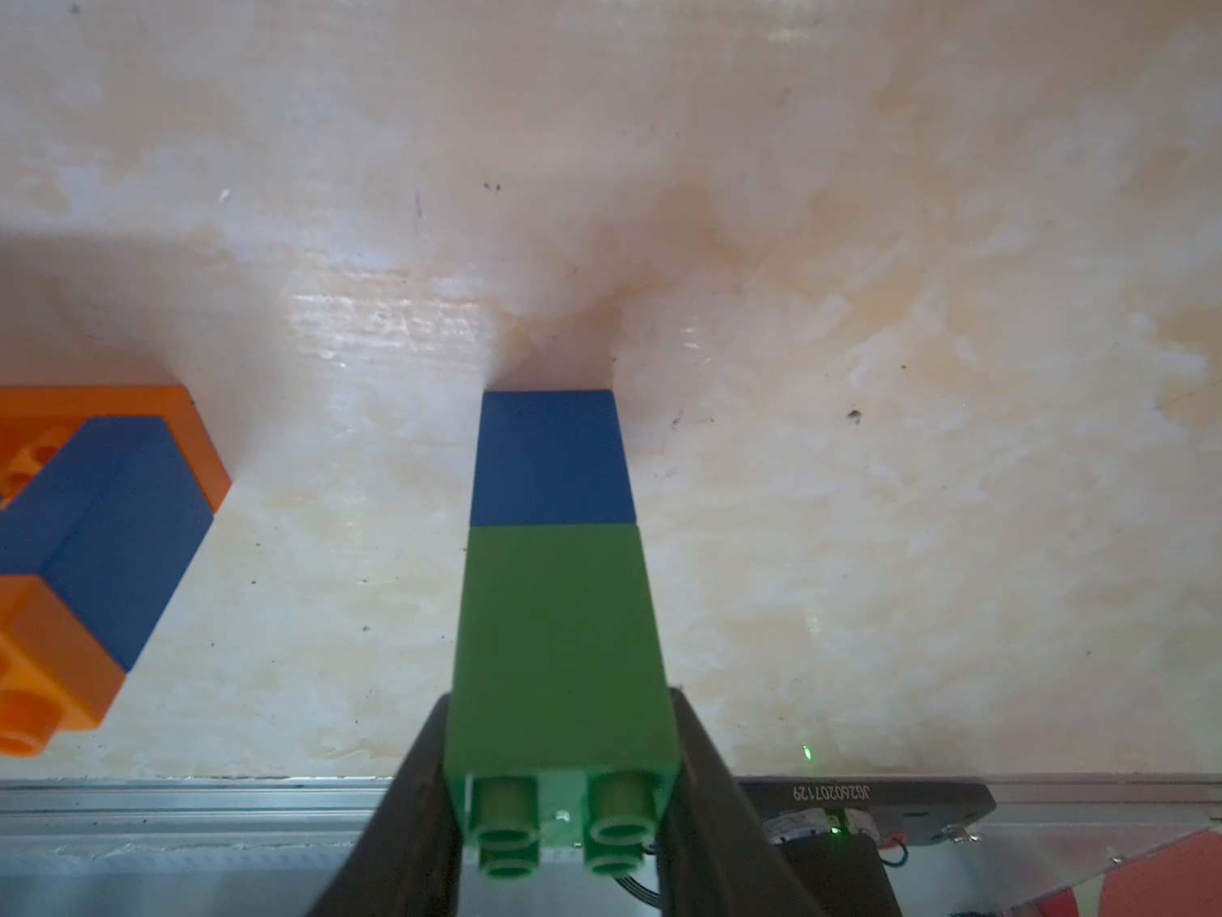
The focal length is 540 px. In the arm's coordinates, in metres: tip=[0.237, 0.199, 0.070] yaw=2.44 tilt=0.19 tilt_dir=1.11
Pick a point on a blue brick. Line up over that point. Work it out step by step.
Blue brick: at (552, 462)
Going straight down, the gripper lands at: (547, 465)
Gap right in the picture ≈ 0.000 m
Gap up in the picture ≈ 0.025 m
Picture right, in the arm's axes = (cos(yaw), sin(yaw)) = (cos(2.44), sin(2.44)) = (-0.764, 0.645)
Picture up, in the arm's axes = (-sin(yaw), cos(yaw)) = (-0.645, -0.764)
Move = gap right × picture right + gap up × picture up = 0.000 × (-0.764, 0.645) + 0.025 × (-0.645, -0.764) = (-0.016, -0.019) m
Goal = tip + move = (0.237, 0.199) + (-0.016, -0.019) = (0.221, 0.180) m
Distance to move = √((-0.016)² + (-0.019)²) = 0.025 m
Lined up before moving (within 0.02 m)? 0.025 ≥ 0.02, so no
